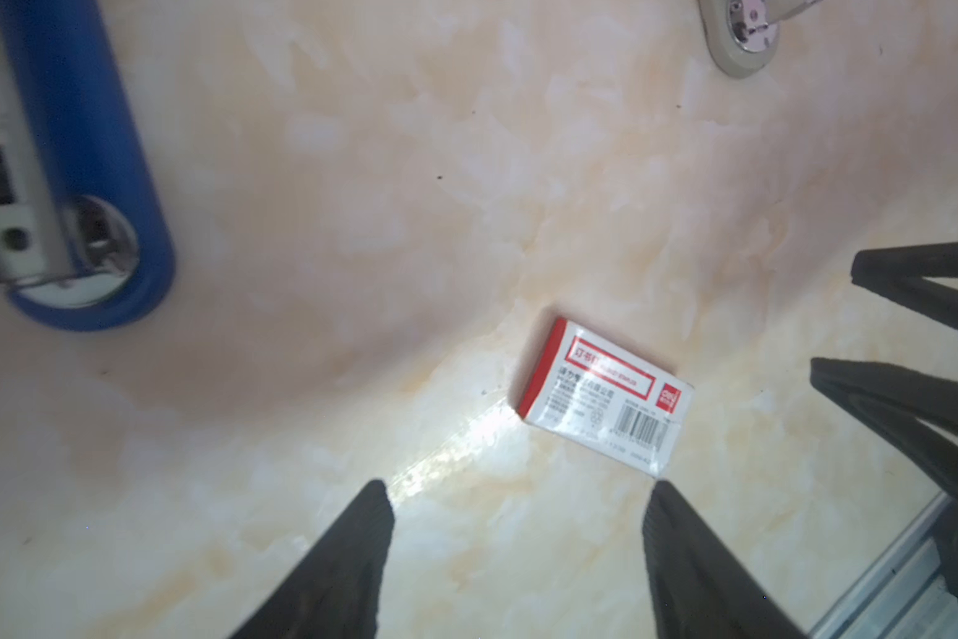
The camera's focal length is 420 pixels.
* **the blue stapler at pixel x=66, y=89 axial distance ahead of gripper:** 5.7cm
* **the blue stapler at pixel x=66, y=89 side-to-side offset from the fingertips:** 11.6cm left
